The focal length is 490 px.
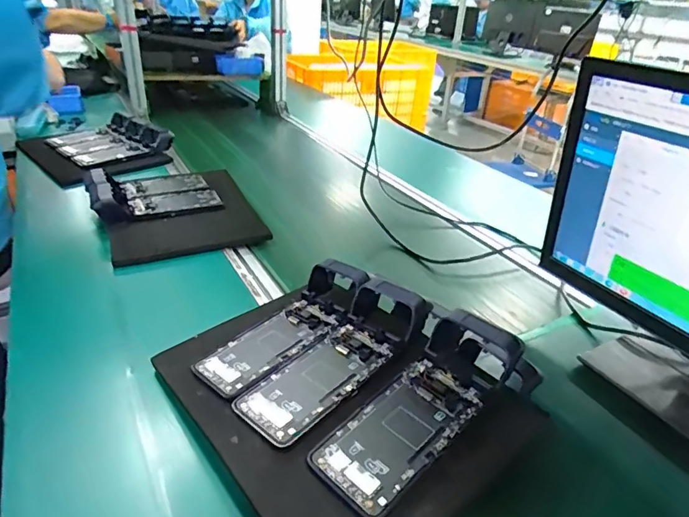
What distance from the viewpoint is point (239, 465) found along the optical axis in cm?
41.4

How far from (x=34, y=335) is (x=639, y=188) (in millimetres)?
1139

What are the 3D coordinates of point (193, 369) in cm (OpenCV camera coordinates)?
(-15.9, 11.6, 50.9)

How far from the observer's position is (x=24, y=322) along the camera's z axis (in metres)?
1.05

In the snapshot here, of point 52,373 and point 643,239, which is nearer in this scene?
point 643,239

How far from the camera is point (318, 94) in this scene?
218.0 cm

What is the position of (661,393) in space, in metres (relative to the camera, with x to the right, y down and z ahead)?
(0.372, 0.158, 0.570)

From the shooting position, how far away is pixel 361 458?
0.40 metres

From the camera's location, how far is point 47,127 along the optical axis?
1.27 m

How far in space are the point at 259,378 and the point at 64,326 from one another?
2.467 feet

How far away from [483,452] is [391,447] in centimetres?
7.9

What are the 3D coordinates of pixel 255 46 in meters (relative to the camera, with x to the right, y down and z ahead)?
(-0.294, -0.702, 1.611)

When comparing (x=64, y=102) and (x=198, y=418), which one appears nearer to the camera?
(x=198, y=418)

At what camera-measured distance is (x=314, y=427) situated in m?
0.43

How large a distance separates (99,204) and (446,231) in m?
0.61

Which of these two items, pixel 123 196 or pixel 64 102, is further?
pixel 64 102

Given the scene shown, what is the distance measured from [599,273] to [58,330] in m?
1.03

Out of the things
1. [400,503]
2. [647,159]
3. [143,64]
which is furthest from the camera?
[143,64]

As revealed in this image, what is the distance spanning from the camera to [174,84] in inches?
55.67

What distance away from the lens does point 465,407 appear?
0.44 metres

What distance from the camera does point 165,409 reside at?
902 millimetres

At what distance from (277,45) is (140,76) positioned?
1.354ft

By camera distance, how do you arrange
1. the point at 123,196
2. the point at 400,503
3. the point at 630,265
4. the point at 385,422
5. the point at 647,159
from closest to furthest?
the point at 400,503, the point at 385,422, the point at 647,159, the point at 630,265, the point at 123,196
